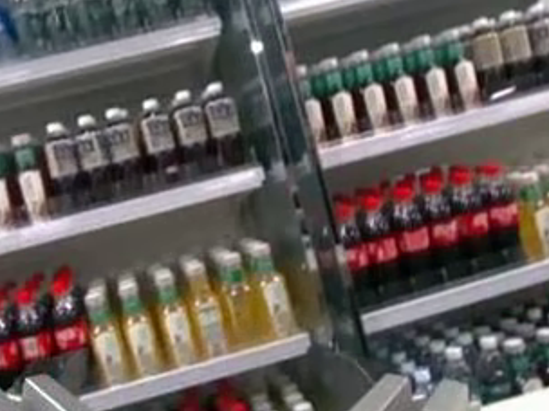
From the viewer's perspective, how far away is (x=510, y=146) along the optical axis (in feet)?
5.817

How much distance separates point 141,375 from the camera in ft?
3.854

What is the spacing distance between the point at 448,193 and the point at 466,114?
0.174 metres

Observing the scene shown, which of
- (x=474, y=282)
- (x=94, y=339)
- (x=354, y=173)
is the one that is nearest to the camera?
(x=94, y=339)

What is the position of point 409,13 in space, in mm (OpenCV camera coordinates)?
(328, -481, 1584)

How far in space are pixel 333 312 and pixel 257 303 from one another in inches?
6.63

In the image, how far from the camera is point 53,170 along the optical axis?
1.165 m

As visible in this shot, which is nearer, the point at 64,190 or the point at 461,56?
the point at 64,190

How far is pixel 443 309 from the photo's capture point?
4.287ft

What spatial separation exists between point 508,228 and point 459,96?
0.310 meters

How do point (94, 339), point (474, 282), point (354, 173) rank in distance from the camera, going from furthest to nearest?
point (354, 173), point (474, 282), point (94, 339)

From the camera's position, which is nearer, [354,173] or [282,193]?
[282,193]

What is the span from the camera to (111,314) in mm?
1185

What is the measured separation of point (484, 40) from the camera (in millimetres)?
1431

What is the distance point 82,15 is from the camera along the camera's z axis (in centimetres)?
122.9

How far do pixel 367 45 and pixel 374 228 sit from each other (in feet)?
1.755

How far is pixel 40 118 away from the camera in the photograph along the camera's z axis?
4.537 ft

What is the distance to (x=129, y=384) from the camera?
114.2 cm

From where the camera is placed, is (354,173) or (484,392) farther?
(354,173)

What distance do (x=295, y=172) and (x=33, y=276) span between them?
682 mm

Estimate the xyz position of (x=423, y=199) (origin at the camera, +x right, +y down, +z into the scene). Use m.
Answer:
(0.316, -0.013, 1.374)

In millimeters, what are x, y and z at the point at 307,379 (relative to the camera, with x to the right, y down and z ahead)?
(70, 393, 1369)

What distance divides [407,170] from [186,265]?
0.669m
